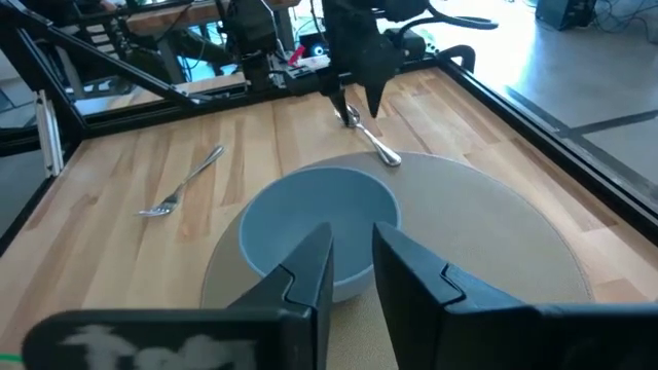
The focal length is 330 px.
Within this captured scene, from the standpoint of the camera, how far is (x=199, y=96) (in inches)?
25.65

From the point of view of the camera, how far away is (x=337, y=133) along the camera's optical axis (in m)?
0.546

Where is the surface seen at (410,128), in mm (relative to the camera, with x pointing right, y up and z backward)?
(131, 84, -526)

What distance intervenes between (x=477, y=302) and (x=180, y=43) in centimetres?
186.0

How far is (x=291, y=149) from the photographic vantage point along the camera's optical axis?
52.7 cm

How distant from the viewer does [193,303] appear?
338 mm

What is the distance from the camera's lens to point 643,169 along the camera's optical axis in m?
1.521

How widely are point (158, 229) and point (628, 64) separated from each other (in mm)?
3046

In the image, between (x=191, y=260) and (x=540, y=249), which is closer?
(x=540, y=249)

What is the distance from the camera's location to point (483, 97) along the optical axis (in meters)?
0.555

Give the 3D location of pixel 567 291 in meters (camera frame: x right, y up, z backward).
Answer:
(0.215, -0.098, -0.297)

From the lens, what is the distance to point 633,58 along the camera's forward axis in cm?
231.2

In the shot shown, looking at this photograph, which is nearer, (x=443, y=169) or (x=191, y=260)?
(x=191, y=260)

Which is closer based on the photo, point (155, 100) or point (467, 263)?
point (467, 263)

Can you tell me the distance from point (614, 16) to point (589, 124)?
1.697m

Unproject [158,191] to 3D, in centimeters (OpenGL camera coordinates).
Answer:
(-24.7, -1.4, -48.8)

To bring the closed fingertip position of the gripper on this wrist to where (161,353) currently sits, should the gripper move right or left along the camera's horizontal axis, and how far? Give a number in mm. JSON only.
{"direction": "left", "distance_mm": 27}

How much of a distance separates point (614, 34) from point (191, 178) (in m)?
3.474

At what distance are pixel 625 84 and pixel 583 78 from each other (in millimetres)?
222

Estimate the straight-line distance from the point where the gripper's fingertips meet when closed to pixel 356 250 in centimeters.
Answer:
24.5

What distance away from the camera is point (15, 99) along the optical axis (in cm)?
312.1

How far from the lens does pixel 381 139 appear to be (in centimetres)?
51.7

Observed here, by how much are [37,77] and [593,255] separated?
81.8 centimetres

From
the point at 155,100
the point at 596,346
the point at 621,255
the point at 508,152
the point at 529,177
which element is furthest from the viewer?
the point at 155,100

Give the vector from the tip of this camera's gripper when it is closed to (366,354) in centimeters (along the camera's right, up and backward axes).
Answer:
(2.2, -12.5, -16.8)

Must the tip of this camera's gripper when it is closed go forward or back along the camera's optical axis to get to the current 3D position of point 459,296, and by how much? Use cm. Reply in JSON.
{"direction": "back", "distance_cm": 4.8}

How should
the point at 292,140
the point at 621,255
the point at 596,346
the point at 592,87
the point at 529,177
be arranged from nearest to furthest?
1. the point at 596,346
2. the point at 621,255
3. the point at 529,177
4. the point at 292,140
5. the point at 592,87
